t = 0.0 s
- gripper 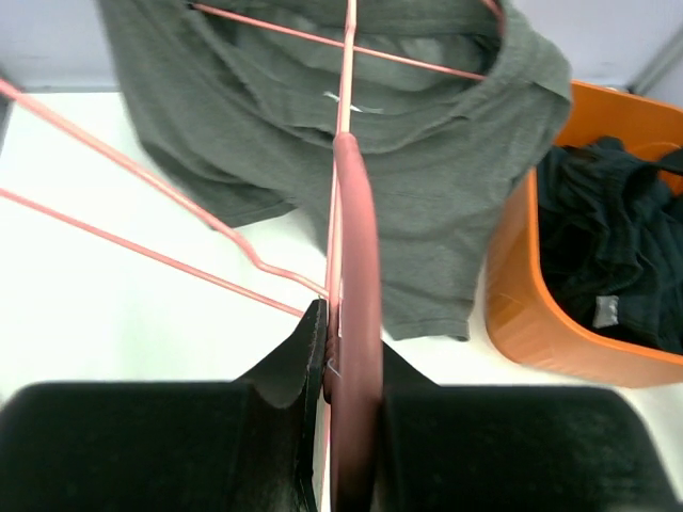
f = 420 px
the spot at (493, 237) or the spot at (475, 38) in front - the spot at (475, 38)
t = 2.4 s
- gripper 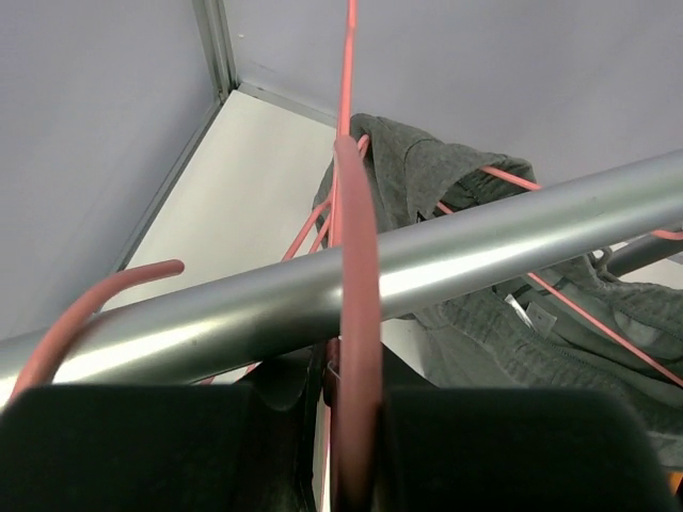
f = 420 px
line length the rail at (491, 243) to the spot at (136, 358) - 8.5 cm
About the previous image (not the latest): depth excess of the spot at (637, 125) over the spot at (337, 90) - 17.3 cm
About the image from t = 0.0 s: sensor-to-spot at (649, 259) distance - 48.1 cm
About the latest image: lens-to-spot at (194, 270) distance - 58.7 cm
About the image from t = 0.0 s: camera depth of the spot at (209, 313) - 52.3 cm
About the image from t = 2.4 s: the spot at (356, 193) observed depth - 8.5 cm
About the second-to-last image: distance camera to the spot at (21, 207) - 55.8 cm
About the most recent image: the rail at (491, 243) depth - 10.1 cm
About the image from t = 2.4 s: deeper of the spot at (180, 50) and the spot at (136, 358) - the spot at (180, 50)
